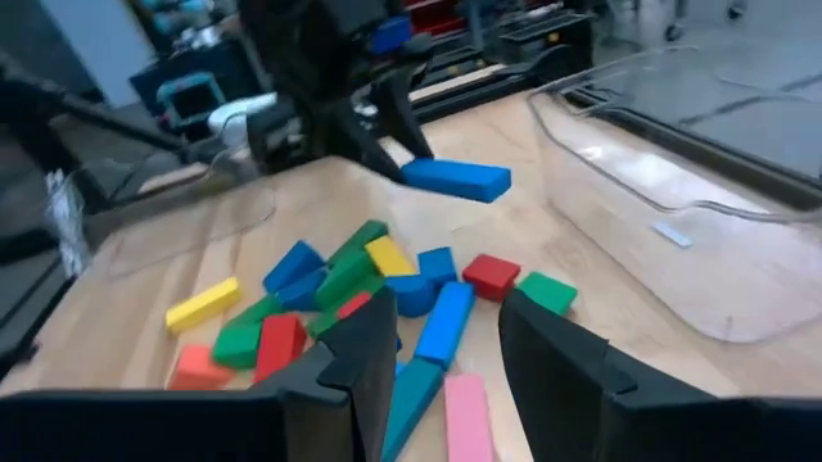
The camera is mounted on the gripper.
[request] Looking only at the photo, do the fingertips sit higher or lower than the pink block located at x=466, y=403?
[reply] higher
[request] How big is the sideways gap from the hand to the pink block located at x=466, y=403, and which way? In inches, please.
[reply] right 0.8 in
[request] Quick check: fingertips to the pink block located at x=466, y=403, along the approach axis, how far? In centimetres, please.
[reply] 10.6 cm
